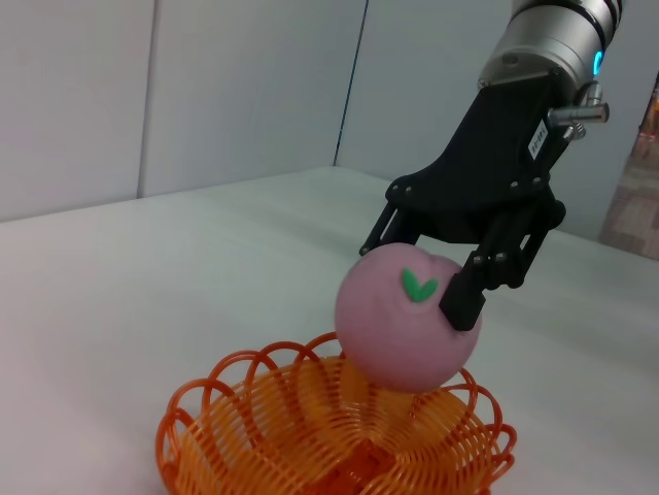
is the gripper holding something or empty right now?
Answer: holding something
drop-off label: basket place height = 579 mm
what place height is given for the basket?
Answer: The basket place height is 579 mm.
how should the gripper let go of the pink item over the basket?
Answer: lower it in, then release gently
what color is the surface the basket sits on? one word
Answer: White
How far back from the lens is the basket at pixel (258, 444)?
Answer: roughly 27.2 centimetres
